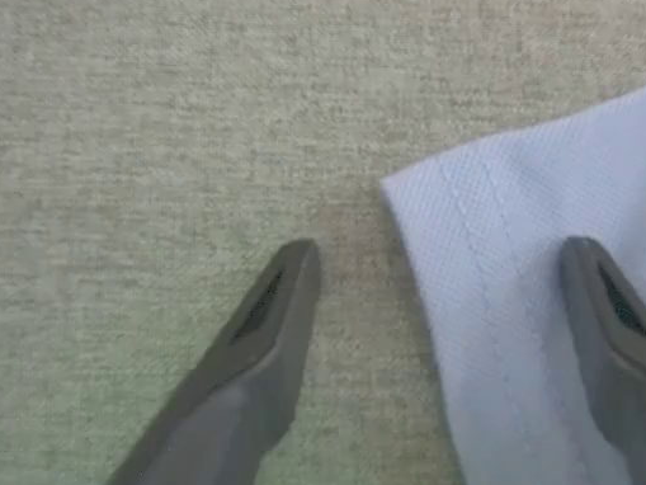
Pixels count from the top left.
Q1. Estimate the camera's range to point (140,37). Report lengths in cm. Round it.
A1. That's 11 cm.

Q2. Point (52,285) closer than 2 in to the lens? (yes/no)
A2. no

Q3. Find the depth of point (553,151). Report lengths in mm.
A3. Maybe 103 mm.

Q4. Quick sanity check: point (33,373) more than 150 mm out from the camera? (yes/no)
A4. no

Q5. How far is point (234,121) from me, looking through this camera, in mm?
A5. About 108 mm.

